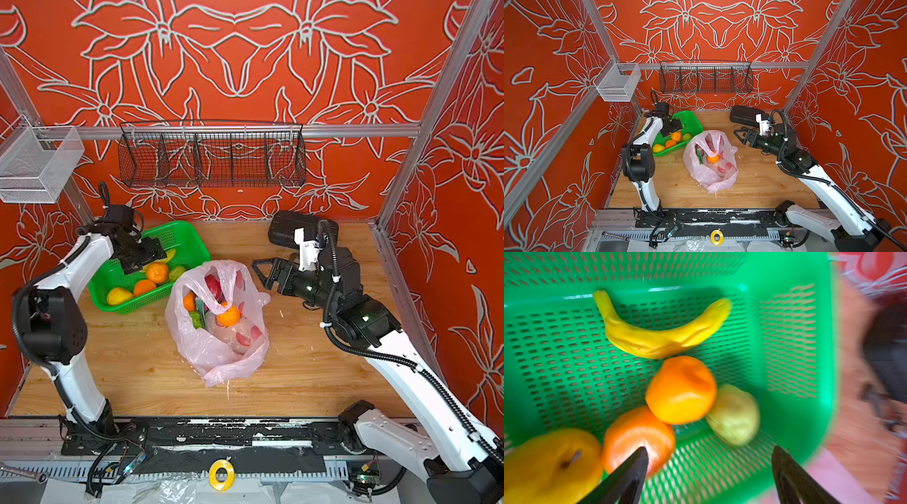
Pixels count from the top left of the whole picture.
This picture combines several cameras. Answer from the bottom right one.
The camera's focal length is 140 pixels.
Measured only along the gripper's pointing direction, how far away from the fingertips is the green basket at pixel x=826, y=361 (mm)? About 89mm along the axis.
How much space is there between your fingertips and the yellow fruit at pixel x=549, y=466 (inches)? It measures 5.6in.
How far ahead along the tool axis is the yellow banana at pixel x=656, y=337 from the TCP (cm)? 9.5cm from the fingertips.
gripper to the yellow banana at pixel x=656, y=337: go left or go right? Left.
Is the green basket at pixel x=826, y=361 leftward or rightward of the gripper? That's right.
